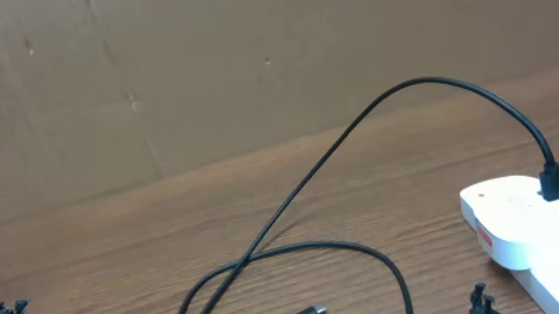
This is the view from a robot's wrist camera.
Query: i need the depth for point (36, 201)
Use centimeters. Number only.
Result: 66.1
Query: i need the depth for point (17, 228)
Use centimeters. Number only.
Result: 63.5
Query: i need the depth for point (183, 63)
Use centimeters. Number only.
Result: 59.4
Query: i need the depth for point (207, 293)
Use centimeters. Number only.
Result: 39.5
